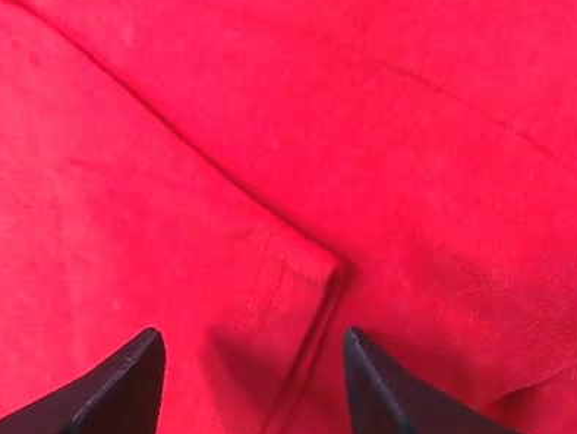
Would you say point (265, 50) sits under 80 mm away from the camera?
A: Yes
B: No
B
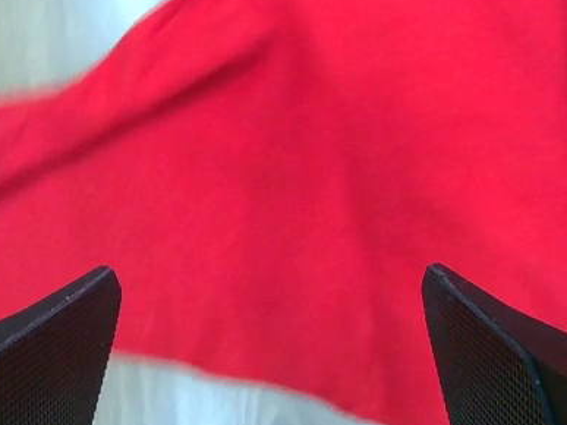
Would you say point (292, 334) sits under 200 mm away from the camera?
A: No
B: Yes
A
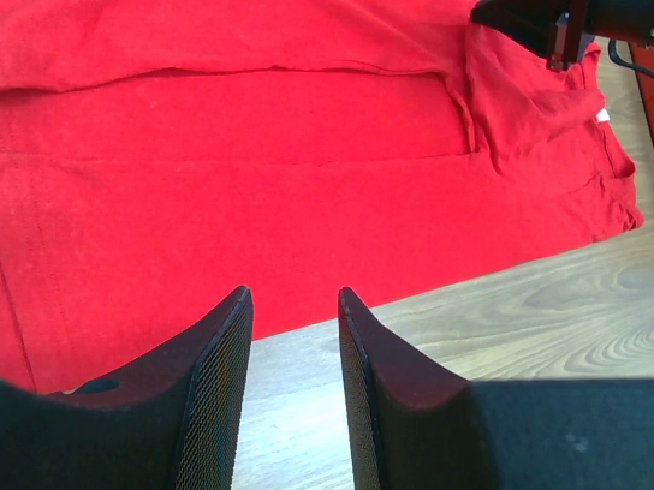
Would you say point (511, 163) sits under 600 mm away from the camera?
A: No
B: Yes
B
